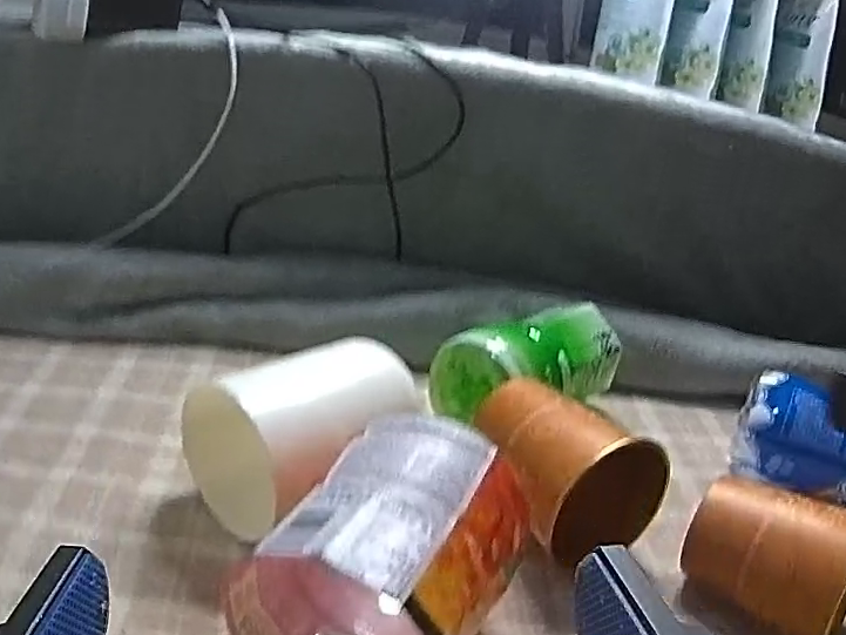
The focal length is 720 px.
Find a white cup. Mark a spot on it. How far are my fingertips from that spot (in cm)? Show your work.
Where the fingertips would meet: at (340, 552), depth ≈ 13.1 cm
White cup: at (292, 423), depth ≈ 29.3 cm
Ahead = object depth - fingertip depth = 29.3 - 13.1 = 16.2 cm
Right of the fingertips ≈ -2.0 cm
Down from the fingertips ≈ -1.1 cm
Distance = sqrt(ahead^2 + right^2 + down^2) = sqrt(16.2^2 + (-2.0)^2 + (-1.1)^2) = 16.4 cm
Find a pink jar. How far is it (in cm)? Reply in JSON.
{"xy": [386, 575], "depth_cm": 20.2}
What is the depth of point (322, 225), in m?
0.49
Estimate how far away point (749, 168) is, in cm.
46.0
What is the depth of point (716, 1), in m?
0.56
